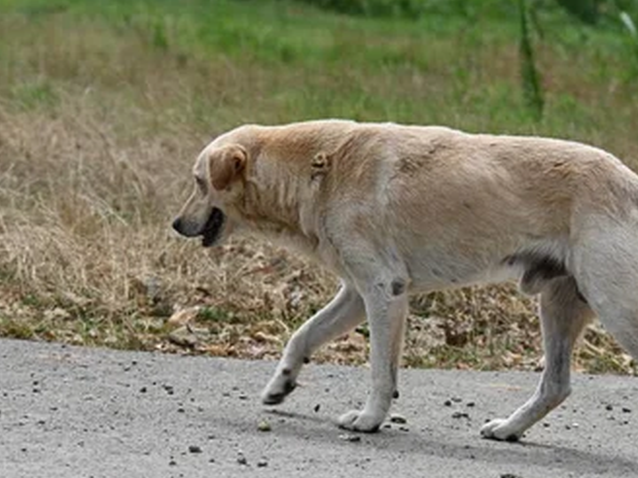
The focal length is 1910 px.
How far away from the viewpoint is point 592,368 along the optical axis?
9733mm

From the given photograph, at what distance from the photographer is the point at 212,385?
8.54 metres

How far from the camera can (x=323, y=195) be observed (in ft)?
26.1

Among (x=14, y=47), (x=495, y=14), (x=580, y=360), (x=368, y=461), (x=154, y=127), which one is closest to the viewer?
(x=368, y=461)

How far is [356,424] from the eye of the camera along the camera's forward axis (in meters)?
7.75

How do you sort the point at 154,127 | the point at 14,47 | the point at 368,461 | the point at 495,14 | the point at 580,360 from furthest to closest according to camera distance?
the point at 495,14, the point at 14,47, the point at 154,127, the point at 580,360, the point at 368,461

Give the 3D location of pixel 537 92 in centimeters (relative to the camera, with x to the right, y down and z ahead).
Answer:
(172, -116, 1503)

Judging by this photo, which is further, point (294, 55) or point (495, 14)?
point (495, 14)

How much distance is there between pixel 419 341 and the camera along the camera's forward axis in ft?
32.9

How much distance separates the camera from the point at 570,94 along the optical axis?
57.1 ft

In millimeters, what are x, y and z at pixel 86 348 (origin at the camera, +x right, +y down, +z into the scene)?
(-1117, 529, 9266)

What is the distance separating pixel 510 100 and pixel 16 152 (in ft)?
18.3

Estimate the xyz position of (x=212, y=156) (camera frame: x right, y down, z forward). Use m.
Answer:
(-0.45, -0.35, 8.18)

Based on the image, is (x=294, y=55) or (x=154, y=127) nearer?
(x=154, y=127)

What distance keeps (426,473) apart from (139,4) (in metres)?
18.6

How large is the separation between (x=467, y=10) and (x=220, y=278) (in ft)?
58.7

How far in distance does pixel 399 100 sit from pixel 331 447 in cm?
886

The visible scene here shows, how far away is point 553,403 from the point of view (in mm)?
7835

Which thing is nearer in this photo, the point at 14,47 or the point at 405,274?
the point at 405,274

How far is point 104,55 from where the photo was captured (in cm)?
1767

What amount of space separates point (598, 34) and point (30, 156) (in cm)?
1480

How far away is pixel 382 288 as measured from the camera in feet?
25.5

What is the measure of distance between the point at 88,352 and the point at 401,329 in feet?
6.52
